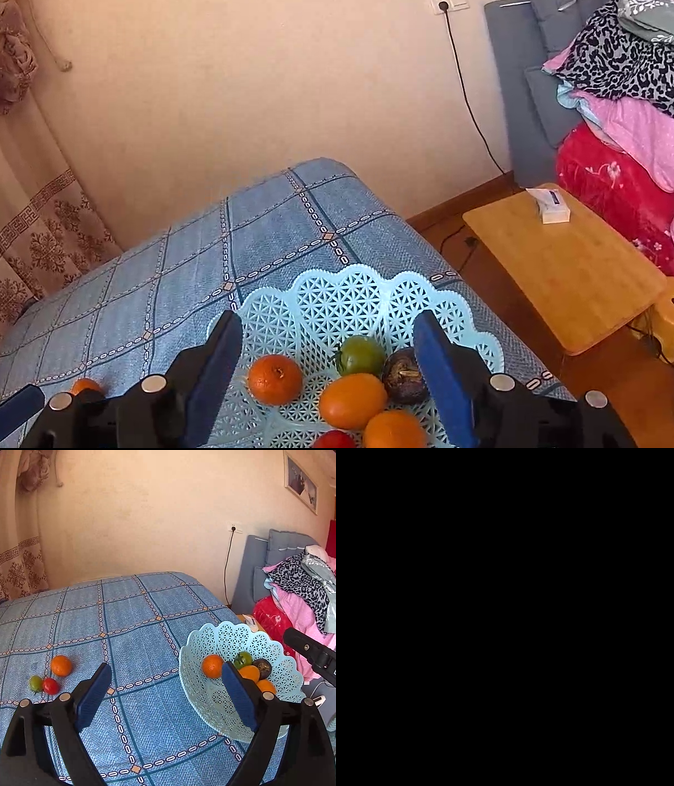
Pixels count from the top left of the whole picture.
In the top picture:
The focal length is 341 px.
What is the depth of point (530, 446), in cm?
5.1
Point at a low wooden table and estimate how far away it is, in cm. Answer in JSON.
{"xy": [566, 272], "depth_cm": 70.0}
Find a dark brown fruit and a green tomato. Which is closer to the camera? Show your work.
Dark brown fruit: pixel (405, 383), depth ~ 18.9 cm
Green tomato: pixel (360, 354), depth ~ 21.5 cm
Comparison: 18.9 < 21.5
Answer: dark brown fruit
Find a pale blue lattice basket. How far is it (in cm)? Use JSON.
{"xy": [357, 295], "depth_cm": 25.6}
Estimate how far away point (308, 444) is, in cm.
19.8
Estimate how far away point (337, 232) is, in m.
0.387
